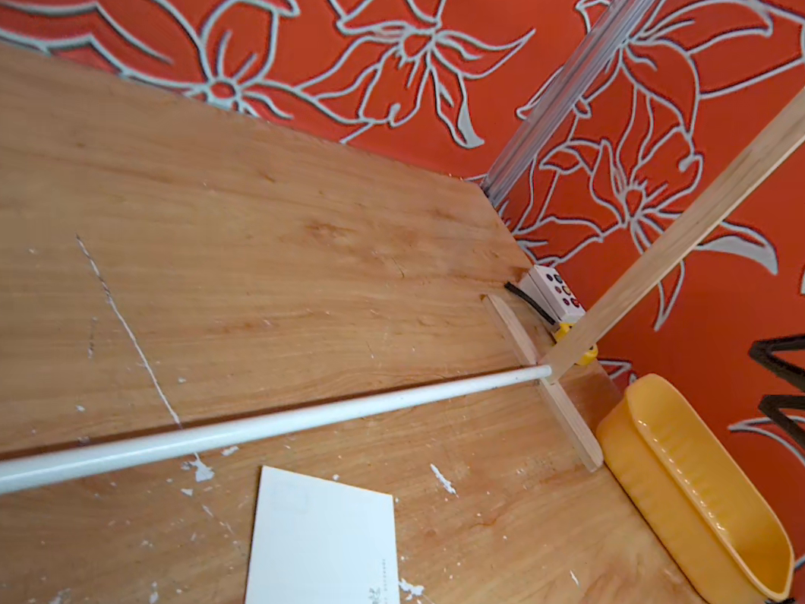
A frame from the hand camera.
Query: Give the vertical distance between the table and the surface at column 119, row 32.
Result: roughly 2.0 centimeters
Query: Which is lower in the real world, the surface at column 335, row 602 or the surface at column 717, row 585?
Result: the surface at column 335, row 602
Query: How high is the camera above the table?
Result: roughly 28.4 centimeters
